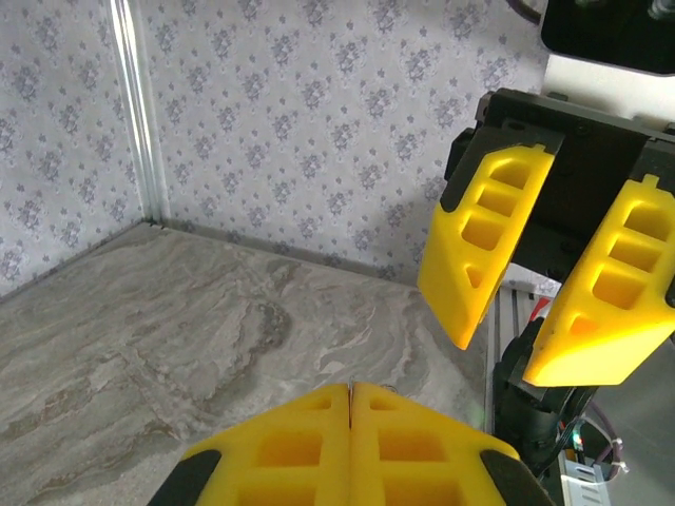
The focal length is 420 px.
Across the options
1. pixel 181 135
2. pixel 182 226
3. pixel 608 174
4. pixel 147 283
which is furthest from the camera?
pixel 182 226

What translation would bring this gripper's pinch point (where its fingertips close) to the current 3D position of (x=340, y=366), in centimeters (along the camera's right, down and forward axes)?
(-0.5, 11.9, 47.2)

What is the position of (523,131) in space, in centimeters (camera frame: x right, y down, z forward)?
(6.1, -4.1, 13.9)

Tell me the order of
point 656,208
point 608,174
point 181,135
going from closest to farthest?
point 656,208
point 608,174
point 181,135

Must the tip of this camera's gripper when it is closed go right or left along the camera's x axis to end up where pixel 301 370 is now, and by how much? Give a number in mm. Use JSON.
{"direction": "left", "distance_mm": 57}

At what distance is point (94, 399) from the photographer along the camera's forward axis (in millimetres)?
490

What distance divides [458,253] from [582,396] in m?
0.376

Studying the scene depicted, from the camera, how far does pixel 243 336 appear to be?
0.601m

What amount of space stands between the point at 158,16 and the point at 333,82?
0.345 meters

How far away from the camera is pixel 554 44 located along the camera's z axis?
13.2 cm

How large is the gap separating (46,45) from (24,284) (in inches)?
15.11

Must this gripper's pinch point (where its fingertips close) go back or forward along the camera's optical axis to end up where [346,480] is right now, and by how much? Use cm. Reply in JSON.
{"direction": "back", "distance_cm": 3.6}

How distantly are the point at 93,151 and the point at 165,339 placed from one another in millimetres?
416

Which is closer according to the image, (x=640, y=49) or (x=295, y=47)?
(x=640, y=49)

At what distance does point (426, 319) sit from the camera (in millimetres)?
666

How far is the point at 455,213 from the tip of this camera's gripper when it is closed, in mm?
64

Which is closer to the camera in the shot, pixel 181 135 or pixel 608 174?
pixel 608 174

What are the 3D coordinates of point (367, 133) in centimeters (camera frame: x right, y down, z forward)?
(4.3, -20.9, 71.9)

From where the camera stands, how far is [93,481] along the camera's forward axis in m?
0.408

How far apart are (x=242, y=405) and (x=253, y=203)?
0.466 m

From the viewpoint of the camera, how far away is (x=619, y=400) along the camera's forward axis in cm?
54.7

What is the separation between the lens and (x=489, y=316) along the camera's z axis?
0.685 meters

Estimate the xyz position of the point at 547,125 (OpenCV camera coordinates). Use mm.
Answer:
(71, -44, 142)

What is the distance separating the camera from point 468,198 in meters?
0.124

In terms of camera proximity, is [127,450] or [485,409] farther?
[485,409]

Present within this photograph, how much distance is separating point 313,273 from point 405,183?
23.1 cm

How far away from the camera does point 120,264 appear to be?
2.420 ft
